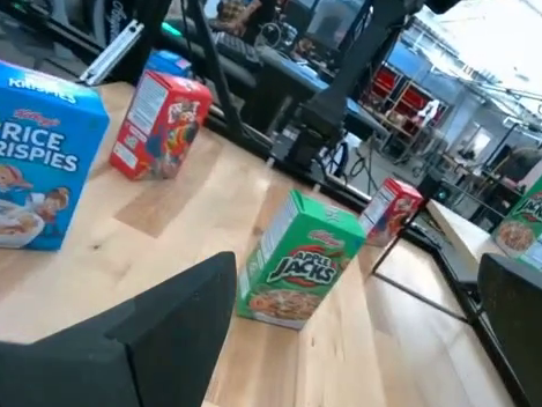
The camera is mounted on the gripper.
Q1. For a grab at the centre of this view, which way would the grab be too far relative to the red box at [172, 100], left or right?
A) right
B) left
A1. A

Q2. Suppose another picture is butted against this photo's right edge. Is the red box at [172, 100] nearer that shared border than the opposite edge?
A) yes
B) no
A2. B

